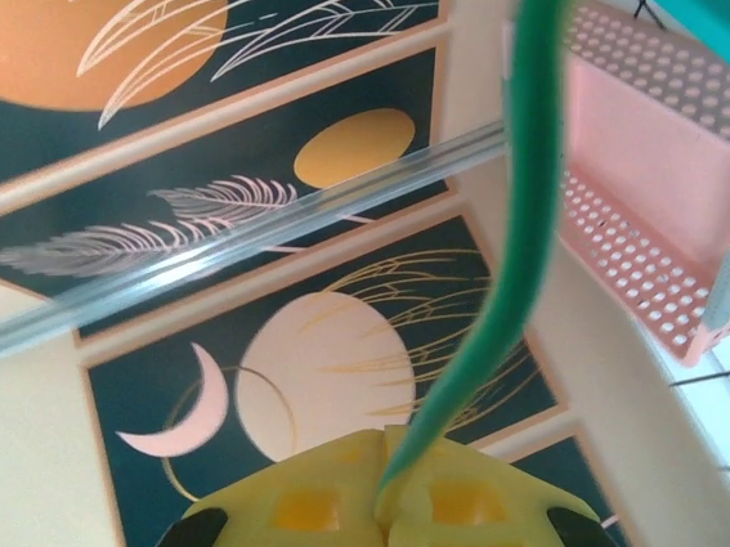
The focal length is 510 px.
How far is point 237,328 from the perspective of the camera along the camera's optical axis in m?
0.759

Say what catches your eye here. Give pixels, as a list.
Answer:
- cable [518,223]

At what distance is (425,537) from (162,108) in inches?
20.86

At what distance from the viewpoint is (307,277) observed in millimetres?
773

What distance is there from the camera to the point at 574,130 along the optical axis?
56.3 cm

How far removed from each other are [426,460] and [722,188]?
17.18 inches

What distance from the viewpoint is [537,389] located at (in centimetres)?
69.2

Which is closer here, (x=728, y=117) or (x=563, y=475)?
(x=728, y=117)

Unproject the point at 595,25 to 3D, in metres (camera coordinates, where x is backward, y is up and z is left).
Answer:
(-0.414, 0.207, -0.192)

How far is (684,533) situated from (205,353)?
2.216 ft

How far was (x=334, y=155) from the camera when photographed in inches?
27.44

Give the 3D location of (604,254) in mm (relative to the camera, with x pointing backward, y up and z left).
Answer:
(-506, 19, -241)

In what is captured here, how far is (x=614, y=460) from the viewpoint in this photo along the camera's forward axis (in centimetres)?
65.3

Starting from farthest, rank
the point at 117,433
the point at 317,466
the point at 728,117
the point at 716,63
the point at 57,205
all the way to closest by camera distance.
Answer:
the point at 117,433, the point at 57,205, the point at 716,63, the point at 728,117, the point at 317,466

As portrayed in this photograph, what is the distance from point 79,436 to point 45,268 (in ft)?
0.814

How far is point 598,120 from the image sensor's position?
0.517 meters

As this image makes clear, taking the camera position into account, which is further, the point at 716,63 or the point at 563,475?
the point at 563,475

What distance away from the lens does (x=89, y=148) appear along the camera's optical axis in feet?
1.685
